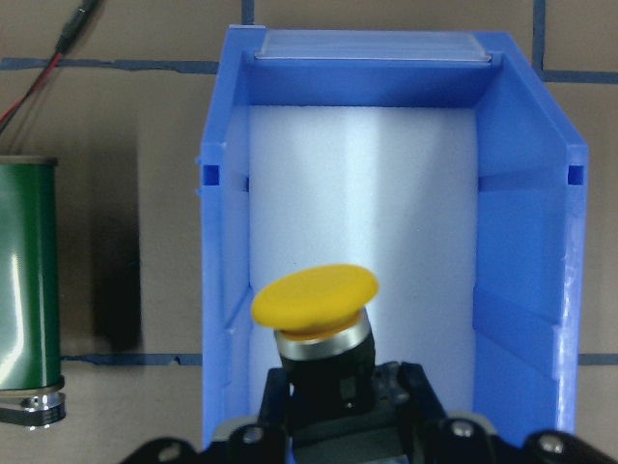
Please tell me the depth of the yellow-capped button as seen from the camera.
around 0.139 m
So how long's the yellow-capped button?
around 0.042 m
